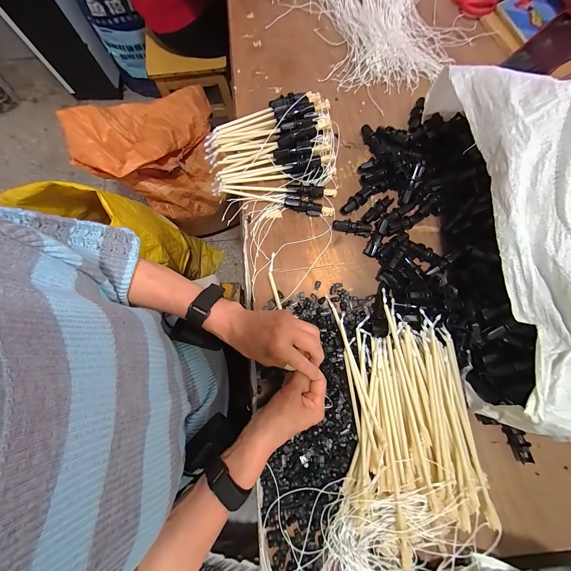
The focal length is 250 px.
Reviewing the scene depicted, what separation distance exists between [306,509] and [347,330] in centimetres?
26.0

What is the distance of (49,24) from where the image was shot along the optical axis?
0.966m

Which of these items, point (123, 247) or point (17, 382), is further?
point (123, 247)

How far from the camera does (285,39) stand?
0.536 metres

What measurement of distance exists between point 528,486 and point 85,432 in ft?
1.878

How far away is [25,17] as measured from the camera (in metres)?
0.952

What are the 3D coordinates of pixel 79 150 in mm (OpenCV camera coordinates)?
(-512, -335, 628)

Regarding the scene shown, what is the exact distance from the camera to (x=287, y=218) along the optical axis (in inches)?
18.03

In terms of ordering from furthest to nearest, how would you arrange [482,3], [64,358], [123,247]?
[482,3] > [123,247] > [64,358]

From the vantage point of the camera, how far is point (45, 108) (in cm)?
120.5

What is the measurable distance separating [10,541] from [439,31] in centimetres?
89.7

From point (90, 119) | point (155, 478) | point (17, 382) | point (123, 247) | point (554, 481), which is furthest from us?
point (90, 119)

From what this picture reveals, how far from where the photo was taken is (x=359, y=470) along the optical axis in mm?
357

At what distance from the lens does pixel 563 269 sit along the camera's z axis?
28.2cm

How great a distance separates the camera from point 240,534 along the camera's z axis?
0.533 meters

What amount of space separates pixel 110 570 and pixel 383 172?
0.574 metres

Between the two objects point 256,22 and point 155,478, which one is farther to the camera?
point 256,22

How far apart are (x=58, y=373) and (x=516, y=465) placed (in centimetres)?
58.5

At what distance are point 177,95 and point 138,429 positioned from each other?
902 millimetres

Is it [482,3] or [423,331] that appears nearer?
[423,331]

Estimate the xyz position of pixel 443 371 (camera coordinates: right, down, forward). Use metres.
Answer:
(0.238, 0.129, 0.380)

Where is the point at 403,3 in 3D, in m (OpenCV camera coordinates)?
(0.241, -0.578, 0.518)

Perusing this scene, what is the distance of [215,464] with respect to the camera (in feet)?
0.971
